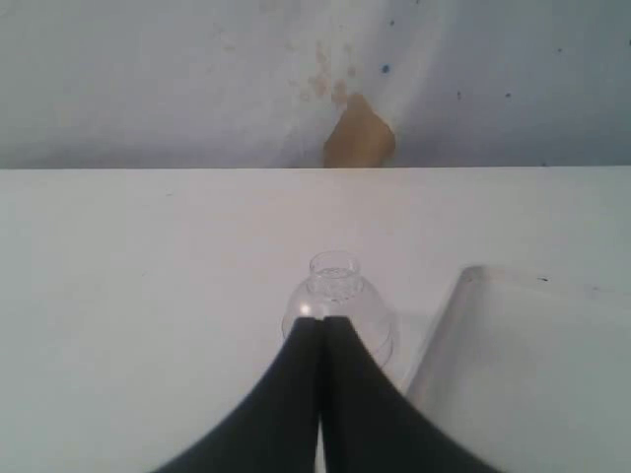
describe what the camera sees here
A white tabletop with a clear rounded container and a pale shallow tray on it, a dark gripper at the bottom edge, and a marked, stained wall behind.

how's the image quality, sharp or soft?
A bit soft and washed out

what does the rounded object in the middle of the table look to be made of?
It looks like clear glass or plastic.

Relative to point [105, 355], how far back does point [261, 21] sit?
10 in, approximately.

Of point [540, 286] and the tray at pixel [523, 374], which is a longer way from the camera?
Point [540, 286] is further away.

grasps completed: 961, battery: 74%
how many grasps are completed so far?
961 grasps

